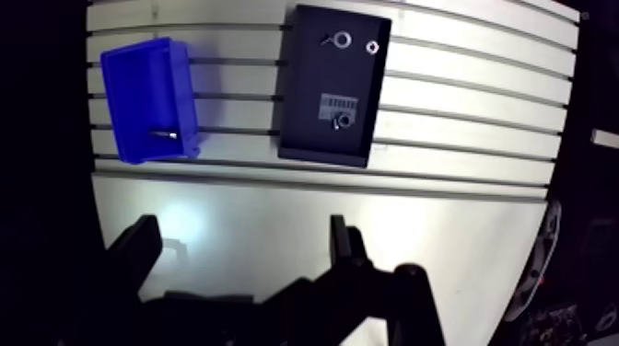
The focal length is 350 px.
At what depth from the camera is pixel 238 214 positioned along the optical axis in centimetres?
53.4

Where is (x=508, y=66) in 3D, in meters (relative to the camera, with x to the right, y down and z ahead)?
(0.312, -0.179, 0.457)

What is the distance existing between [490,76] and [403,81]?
0.142 metres

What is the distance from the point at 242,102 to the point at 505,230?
48.8cm

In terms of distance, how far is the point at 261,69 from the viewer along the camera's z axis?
18.27 inches

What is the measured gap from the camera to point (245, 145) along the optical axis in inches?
19.92

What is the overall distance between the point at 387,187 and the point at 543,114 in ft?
0.990

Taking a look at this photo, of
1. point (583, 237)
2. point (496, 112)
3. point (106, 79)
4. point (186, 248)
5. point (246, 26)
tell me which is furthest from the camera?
point (583, 237)

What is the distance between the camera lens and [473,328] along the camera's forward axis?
0.639 m

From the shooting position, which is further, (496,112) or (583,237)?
(583,237)

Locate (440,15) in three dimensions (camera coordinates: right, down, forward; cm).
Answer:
(19.3, -23.9, 43.7)

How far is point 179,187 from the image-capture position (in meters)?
0.517

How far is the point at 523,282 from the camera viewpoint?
1.971ft

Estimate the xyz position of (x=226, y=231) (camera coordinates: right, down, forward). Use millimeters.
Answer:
(-126, 77, 546)

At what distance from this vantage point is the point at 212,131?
504 millimetres

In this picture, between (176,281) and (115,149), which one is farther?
(176,281)

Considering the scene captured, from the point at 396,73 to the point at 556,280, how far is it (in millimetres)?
2110

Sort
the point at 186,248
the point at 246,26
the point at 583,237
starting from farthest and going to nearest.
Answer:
the point at 583,237 → the point at 186,248 → the point at 246,26

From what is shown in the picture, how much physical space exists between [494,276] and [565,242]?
1620mm

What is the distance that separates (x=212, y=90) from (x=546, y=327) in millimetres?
2368

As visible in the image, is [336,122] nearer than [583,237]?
Yes

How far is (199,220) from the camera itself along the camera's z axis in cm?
53.9

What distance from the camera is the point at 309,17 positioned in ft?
1.423
